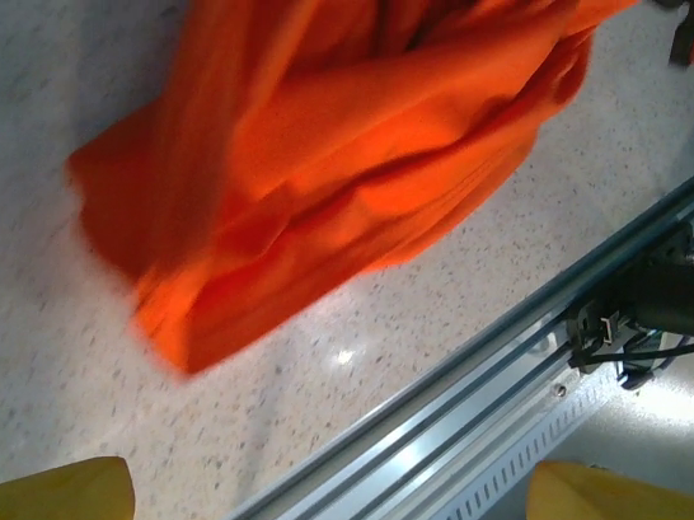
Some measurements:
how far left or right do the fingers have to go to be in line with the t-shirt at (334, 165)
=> right: 0.2 cm
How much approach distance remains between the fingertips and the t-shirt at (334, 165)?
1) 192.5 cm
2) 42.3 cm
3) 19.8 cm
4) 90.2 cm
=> 3) 19.8 cm
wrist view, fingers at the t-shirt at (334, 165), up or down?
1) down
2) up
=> 2) up
